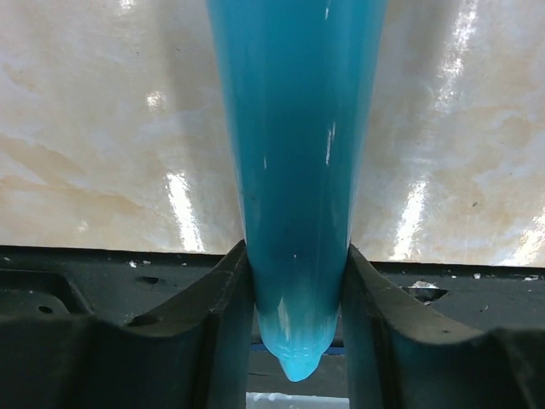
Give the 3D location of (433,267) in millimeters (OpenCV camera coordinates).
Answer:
(69, 27, 151)

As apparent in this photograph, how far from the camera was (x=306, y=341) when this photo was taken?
0.131 metres

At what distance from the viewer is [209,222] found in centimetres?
14.4

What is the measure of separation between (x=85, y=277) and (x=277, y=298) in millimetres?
103

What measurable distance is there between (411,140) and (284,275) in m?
0.057

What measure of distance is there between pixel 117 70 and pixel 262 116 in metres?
0.055

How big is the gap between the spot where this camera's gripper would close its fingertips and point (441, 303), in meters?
0.074

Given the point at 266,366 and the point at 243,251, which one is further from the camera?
the point at 266,366

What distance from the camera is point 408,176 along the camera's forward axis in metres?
0.121

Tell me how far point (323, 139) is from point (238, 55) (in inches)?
0.95

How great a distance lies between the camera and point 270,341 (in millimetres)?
137

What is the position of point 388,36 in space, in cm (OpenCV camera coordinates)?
(3.0, -4.4, 9.3)

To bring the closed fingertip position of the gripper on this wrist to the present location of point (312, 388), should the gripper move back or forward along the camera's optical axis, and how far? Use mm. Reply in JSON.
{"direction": "forward", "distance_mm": 71}

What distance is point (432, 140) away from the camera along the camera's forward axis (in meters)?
0.112

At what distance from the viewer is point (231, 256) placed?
12.6cm

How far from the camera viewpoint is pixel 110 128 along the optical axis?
0.394ft

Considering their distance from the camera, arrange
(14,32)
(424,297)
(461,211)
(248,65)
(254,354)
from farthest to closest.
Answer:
(254,354)
(424,297)
(461,211)
(14,32)
(248,65)

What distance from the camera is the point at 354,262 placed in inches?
4.56

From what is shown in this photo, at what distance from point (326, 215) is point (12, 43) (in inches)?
3.85

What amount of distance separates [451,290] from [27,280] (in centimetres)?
18.9

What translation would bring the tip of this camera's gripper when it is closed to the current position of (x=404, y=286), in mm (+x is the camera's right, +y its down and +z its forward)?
(48, 17, 9)

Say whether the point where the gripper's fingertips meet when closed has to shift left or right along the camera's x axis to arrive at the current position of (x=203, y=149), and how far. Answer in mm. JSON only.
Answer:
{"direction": "left", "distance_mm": 32}

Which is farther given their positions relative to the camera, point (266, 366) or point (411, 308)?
point (266, 366)

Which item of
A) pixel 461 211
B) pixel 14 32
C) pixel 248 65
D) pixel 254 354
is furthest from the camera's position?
pixel 254 354

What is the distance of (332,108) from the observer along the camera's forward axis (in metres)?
0.075

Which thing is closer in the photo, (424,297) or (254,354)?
(424,297)

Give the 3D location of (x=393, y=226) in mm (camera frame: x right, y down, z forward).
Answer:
(46, 8, 137)
